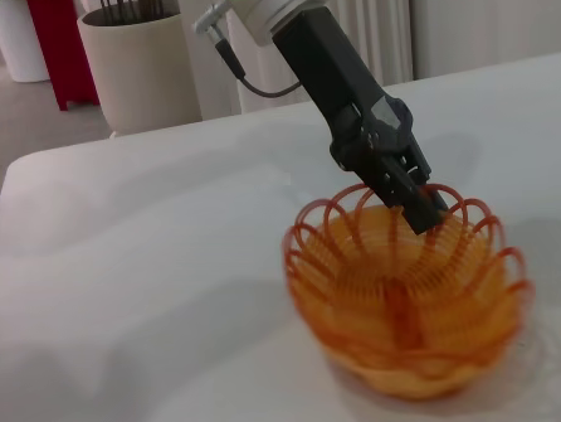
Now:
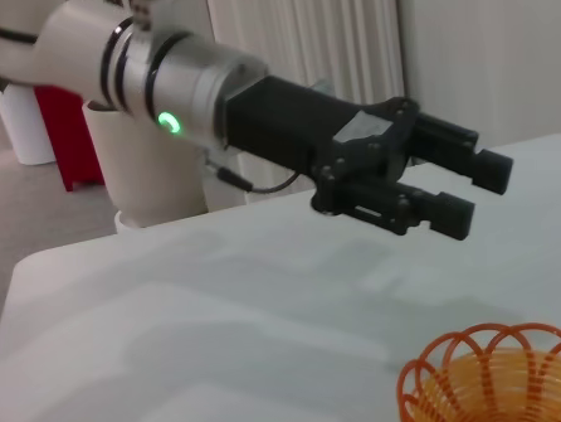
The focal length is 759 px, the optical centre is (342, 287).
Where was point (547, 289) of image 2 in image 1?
[545, 199]
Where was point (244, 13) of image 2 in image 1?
out of view
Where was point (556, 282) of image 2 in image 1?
[554, 193]
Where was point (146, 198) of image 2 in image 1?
[141, 118]
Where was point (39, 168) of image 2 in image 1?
[33, 86]
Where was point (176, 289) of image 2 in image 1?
[172, 190]
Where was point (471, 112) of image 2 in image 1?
[476, 37]
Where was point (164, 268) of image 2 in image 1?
[160, 171]
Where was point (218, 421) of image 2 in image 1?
[212, 313]
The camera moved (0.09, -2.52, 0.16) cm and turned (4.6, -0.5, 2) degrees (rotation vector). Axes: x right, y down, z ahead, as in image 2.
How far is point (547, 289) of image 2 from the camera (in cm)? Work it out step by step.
Match in image 1: (545, 199)
Lens distortion: small
Corrected for the turn = (545, 199) rotated by (-4.6, 0.5, -2) degrees = (549, 253)
Parallax in y = 253 − 289 = -36 px
Pixels from centre = 253 − 287 = -34 px
Depth = (focal length × move down − pixels from centre × move ahead) ÷ parallax = (759 × (-2.52) − (-34) × 0.16) ÷ (-36) = (-1912.68 − (-5.44)) ÷ (-36) = -1907.24 ÷ (-36) = 53.0 cm
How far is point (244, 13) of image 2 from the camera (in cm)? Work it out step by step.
Match in image 1: out of view, so can't triangulate
Estimated depth ≈ 150.9 cm
